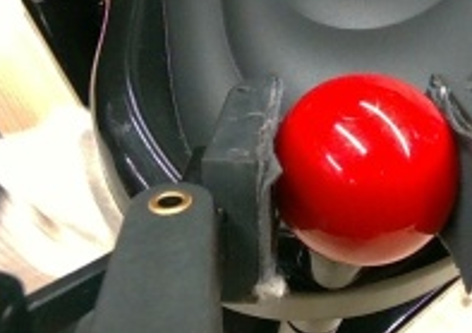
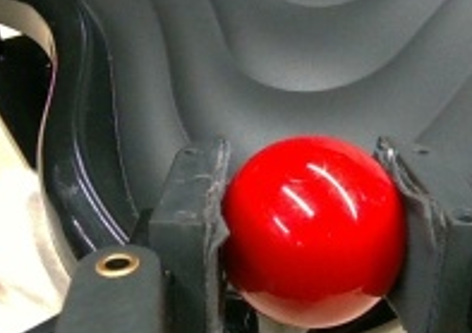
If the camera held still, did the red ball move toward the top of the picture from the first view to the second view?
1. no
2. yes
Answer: 1. no
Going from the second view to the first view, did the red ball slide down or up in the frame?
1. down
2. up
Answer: 2. up
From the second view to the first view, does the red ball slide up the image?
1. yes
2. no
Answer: 1. yes
